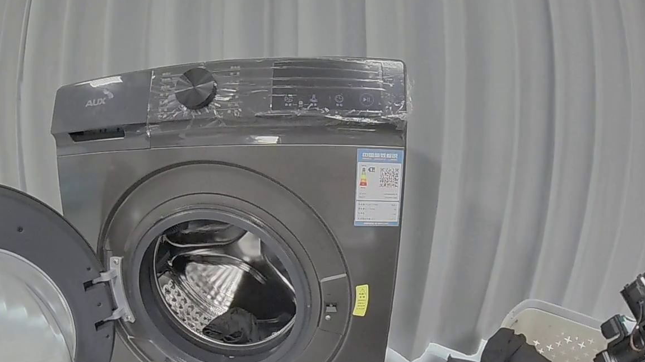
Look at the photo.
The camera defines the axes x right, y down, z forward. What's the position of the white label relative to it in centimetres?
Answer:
(10.8, -6.9, 39.7)
